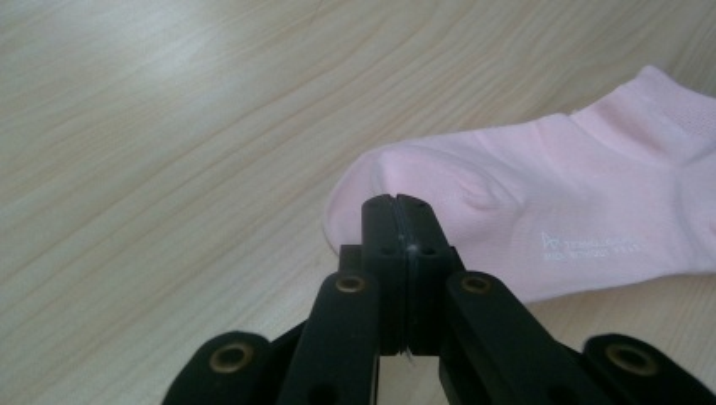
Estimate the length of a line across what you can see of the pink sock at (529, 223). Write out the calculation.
Physical size ≈ 8.3 cm
Endpoints: (513, 125), (541, 297)
Size in the image = √((541 − 513)² + (297 − 125)²) = 174 px
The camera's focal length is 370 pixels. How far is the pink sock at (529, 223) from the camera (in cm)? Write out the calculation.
Distance = focal length × physical size ÷ size in the image = 370 × 8.3 ÷ 174 = 17.6 cm
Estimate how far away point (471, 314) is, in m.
0.06
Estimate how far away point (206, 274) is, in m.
0.15
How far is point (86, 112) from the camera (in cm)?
18.1
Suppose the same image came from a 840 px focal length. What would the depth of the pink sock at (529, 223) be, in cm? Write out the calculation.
Distance = focal length × physical size ÷ size in the image = 840 × 8.3 ÷ 174 = 40.1 cm
